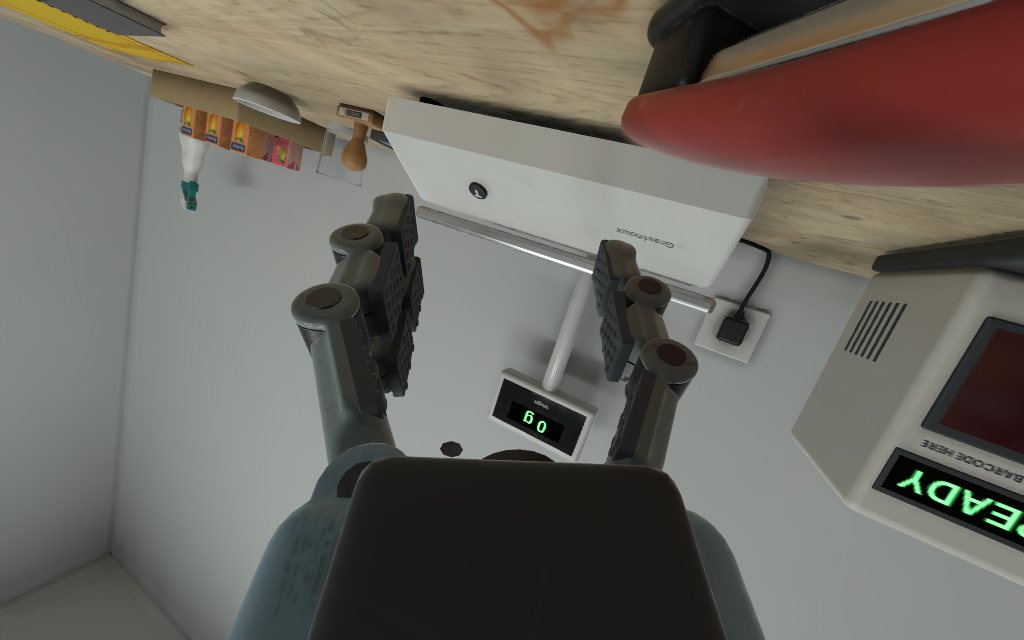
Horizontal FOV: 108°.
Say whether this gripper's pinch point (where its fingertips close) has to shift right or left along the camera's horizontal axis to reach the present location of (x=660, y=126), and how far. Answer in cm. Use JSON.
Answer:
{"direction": "right", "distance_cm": 4.7}

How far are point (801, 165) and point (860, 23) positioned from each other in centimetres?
2.5

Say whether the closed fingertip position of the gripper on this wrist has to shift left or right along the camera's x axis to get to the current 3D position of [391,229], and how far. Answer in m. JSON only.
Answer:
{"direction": "left", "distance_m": 0.035}

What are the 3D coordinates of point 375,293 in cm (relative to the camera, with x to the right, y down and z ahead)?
(-3.4, -0.7, 9.3)

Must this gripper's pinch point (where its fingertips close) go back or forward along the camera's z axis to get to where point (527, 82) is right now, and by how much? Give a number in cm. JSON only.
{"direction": "forward", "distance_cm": 8.9}

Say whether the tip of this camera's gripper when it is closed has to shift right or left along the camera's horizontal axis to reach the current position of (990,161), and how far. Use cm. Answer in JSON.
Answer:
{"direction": "right", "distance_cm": 7.3}

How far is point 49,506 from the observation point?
1312 millimetres

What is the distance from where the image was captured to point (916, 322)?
0.900 feet

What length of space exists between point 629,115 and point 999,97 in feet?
0.340

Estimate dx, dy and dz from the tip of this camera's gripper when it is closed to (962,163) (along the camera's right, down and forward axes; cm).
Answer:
(7.2, -0.3, -8.5)

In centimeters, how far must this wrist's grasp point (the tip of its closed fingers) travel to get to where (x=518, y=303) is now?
60.1

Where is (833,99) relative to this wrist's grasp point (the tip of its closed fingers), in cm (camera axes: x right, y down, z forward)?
(5.6, -1.6, -8.0)

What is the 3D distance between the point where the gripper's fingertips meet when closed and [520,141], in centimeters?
17.4

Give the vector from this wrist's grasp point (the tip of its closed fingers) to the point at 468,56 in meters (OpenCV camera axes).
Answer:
(-0.024, -0.135, 0.079)

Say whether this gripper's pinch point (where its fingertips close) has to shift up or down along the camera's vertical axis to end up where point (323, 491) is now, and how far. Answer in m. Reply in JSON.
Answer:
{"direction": "down", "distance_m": 0.047}

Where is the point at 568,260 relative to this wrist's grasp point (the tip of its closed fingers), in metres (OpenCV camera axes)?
(0.055, -0.035, 0.214)

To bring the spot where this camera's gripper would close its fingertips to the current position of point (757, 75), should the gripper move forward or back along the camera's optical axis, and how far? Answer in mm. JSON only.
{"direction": "back", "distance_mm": 62}

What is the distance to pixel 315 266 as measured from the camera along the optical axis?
952 mm

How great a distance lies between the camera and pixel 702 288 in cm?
61.6
